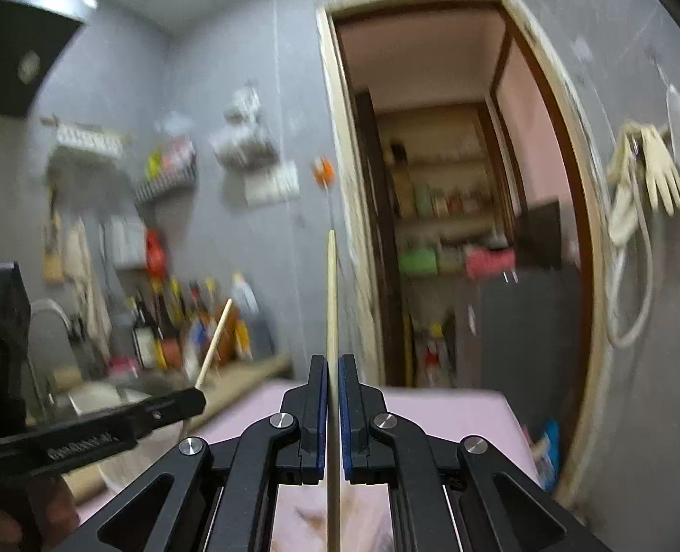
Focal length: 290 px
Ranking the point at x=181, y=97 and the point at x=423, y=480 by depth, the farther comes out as the point at x=181, y=97.
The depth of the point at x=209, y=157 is 873 millimetres.
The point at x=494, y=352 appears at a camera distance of 984 millimetres.
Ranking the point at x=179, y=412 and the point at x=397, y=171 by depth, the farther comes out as the point at x=397, y=171.
